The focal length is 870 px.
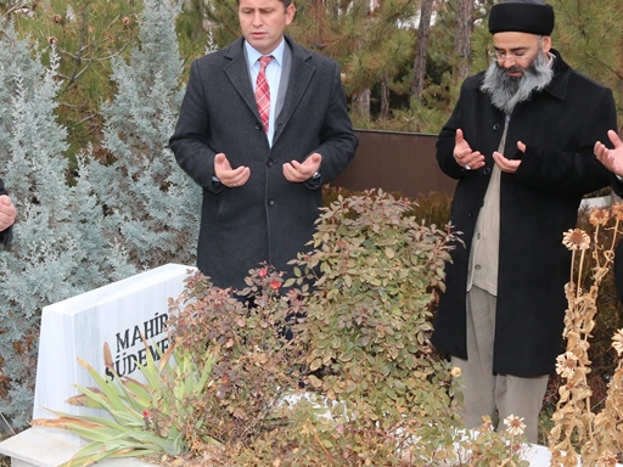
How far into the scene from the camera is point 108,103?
15.4ft

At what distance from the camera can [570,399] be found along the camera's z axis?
2.57 metres

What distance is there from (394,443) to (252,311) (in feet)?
2.04

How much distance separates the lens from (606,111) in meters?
3.34

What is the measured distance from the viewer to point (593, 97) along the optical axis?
3320 mm

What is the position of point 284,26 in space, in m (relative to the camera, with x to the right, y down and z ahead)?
(-0.12, -0.85, 3.63)

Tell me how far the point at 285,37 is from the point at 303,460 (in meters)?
1.87

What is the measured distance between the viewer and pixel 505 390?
132 inches

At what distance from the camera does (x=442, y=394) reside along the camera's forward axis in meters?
2.47

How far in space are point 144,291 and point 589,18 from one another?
307 cm

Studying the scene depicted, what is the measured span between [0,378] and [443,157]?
90.4 inches

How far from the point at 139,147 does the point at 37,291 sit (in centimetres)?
117

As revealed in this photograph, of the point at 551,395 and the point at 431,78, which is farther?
the point at 431,78

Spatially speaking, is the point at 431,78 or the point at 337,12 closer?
the point at 337,12

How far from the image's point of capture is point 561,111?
330cm

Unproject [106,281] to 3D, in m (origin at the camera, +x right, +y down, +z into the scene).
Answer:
(-1.06, 0.25, 4.40)

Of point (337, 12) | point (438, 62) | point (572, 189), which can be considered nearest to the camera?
point (572, 189)

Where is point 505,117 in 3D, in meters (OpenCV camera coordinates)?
(0.70, -0.42, 3.34)

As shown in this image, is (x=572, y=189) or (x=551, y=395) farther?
(x=551, y=395)

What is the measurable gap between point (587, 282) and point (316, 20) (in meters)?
3.05

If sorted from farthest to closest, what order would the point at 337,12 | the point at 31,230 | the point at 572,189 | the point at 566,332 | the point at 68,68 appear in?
1. the point at 337,12
2. the point at 68,68
3. the point at 31,230
4. the point at 572,189
5. the point at 566,332

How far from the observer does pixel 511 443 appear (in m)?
2.41

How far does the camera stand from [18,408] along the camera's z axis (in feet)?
12.5
